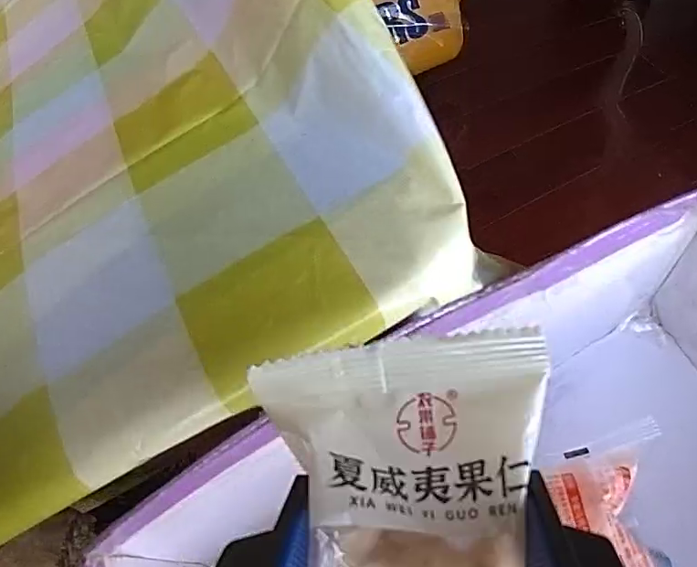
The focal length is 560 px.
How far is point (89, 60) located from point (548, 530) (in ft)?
1.01

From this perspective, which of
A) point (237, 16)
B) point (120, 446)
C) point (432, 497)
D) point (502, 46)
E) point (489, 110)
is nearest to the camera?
point (432, 497)

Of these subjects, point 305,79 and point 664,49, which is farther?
point 664,49

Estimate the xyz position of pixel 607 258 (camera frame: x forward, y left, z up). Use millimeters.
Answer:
(200, -99, 12)

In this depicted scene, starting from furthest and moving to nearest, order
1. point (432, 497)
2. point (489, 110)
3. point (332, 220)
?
point (489, 110)
point (332, 220)
point (432, 497)

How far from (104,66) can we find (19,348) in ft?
0.52

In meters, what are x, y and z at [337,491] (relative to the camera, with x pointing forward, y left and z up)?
(0.109, 0.003, -0.042)

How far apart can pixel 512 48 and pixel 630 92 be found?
27.4 centimetres

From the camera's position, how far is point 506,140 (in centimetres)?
98.9

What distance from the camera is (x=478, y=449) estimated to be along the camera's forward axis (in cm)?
10.6

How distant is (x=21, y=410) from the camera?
0.17 metres

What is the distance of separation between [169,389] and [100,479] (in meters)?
0.04

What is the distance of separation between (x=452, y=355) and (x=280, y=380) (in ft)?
0.12

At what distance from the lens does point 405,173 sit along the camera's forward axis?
187mm

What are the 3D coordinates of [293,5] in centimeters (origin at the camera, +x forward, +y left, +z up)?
(19.7, 2.3, 10.6)

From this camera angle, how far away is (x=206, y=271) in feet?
0.61

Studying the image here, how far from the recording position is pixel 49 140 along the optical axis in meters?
0.25

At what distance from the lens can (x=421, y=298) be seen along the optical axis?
6.93 inches

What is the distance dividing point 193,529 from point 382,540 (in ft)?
0.44

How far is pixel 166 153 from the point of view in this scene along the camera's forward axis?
22.1cm

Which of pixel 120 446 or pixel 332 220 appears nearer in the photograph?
pixel 120 446

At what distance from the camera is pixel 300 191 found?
19.7 cm

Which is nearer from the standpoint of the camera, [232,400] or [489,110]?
[232,400]
